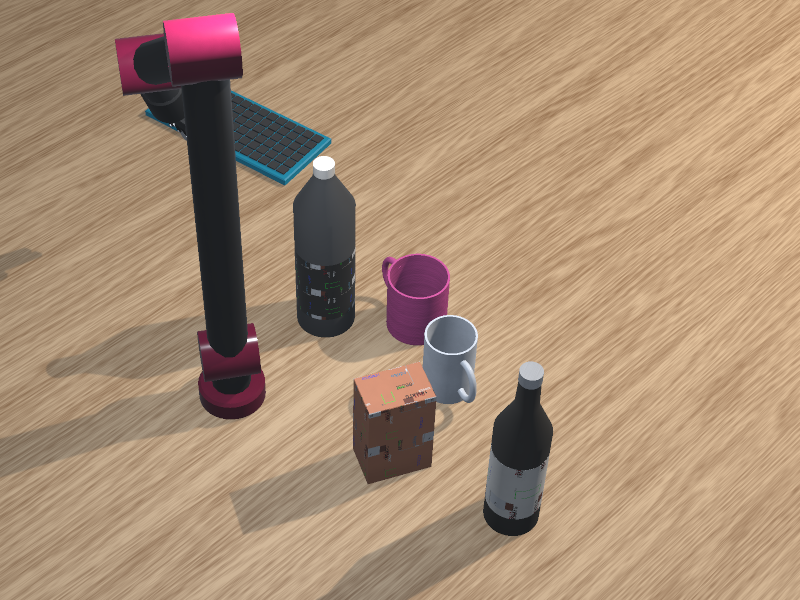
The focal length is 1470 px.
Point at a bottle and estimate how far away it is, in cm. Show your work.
Position in the image: (325, 252)
Edge pixels: (294, 246), (355, 246)
Size in the image = 355 - 294 = 61 px
Real size ≈ 8.6 cm
Distance from the camera = focal length · real size / size in the image = 1470 · 8.6 / 61 = 207.2 cm
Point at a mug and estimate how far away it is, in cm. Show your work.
Position in the image: (448, 367)
Edge pixels: (449, 403), (451, 315)
Size in the image = √((451 - 449)² + (403 - 315)²) = 88 px
Real size ≈ 12.8 cm
Distance from the camera = focal length · real size / size in the image = 1470 · 12.8 / 88 = 213.8 cm
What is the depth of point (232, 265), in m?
1.880
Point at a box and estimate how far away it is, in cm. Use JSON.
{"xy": [393, 422], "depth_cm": 193.5}
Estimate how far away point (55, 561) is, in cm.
192.3
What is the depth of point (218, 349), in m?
2.003
